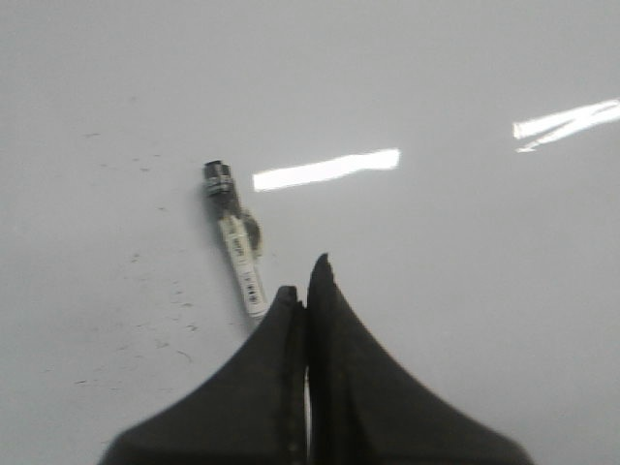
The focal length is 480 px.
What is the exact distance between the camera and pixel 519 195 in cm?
39.9

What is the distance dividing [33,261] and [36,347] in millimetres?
61

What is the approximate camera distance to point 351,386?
7.3cm

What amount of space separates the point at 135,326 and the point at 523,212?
32.0 centimetres

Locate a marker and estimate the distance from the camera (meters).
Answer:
[234, 239], 0.337 meters

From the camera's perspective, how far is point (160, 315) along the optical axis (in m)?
0.353

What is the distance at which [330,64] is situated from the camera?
1.202 ft

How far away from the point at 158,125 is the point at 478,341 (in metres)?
0.302

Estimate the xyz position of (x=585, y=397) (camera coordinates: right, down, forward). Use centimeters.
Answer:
(22.8, 15.3, 39.9)

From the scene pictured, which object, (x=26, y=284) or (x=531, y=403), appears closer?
(x=26, y=284)

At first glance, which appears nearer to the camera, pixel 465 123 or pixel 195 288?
pixel 195 288

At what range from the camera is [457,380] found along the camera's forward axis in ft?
1.270

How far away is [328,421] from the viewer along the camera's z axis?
0.264 feet

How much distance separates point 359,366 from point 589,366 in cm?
40.5

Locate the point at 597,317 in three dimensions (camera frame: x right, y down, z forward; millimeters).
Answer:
(241, 88, 405)

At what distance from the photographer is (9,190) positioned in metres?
0.335

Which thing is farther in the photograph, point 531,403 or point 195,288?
point 531,403

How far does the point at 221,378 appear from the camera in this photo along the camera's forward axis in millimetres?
76
